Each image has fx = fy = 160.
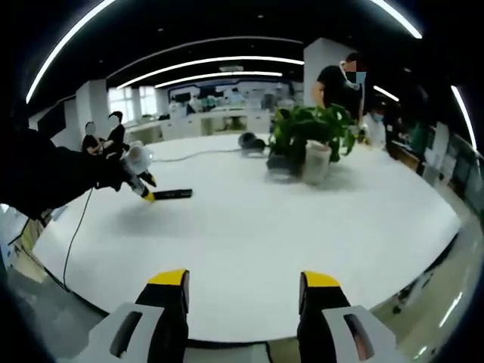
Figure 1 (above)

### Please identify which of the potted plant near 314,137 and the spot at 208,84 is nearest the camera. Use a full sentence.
Of the two, the potted plant near 314,137 and the spot at 208,84, the one nearest the camera is the potted plant near 314,137.

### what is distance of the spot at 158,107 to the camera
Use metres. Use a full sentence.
The distance from the camera to the spot at 158,107 is 3.88 m.

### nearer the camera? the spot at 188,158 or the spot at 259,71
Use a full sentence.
Of the spot at 188,158 and the spot at 259,71, the camera is closer to the spot at 188,158.

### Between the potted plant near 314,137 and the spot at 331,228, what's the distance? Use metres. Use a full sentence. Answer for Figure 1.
A straight line from the potted plant near 314,137 to the spot at 331,228 would be 0.31 m long.

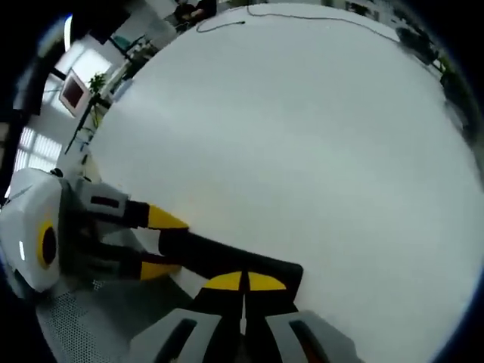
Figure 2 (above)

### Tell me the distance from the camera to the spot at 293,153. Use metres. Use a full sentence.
From the viewpoint of this photo, the spot at 293,153 is 0.15 m away.

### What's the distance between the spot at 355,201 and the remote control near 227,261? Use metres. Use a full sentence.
The distance from the spot at 355,201 to the remote control near 227,261 is 0.13 m.

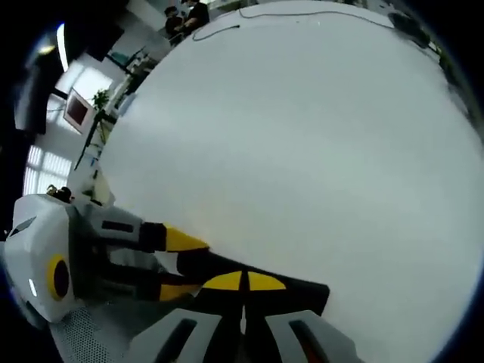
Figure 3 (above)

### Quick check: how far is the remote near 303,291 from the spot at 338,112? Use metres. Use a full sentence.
The direct distance between the remote near 303,291 and the spot at 338,112 works out to 0.18 m.

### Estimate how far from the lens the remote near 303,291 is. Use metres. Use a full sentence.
The range from the camera to the remote near 303,291 is 0.10 m.

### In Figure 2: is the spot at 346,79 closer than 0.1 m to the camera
No

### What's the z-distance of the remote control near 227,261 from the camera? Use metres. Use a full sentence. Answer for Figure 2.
The remote control near 227,261 has a depth from the camera of 0.13 m.

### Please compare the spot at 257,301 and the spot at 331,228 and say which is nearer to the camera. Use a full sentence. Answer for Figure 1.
Between the spot at 257,301 and the spot at 331,228, the one more in the foreground is the spot at 257,301.

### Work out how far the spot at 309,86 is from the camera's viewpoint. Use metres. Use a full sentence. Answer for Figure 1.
The camera sees the spot at 309,86 at a depth of 2.41 m.

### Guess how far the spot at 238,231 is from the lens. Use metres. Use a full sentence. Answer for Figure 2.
The picture puts the spot at 238,231 at a depth of 0.15 m.

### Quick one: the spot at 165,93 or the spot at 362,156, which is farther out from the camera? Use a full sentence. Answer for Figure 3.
Ranking the spot at 362,156 and the spot at 165,93 by depth, the farther comes out as the spot at 165,93.

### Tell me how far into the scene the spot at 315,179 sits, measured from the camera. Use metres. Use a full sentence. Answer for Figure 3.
Relative to the camera, the spot at 315,179 sits at a depth of 0.13 m.

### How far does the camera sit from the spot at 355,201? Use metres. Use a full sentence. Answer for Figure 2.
The camera's distance to the spot at 355,201 comes out to 0.12 m.

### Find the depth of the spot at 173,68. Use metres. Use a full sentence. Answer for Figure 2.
From where the picture was taken, the spot at 173,68 is about 0.30 m away.

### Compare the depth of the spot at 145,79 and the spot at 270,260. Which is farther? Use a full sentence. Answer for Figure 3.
Of the pair the spot at 145,79 and the spot at 270,260, the one farther out is the spot at 145,79.

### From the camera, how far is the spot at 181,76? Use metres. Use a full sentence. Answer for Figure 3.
In camera coordinates, the spot at 181,76 has a depth of 0.31 m.

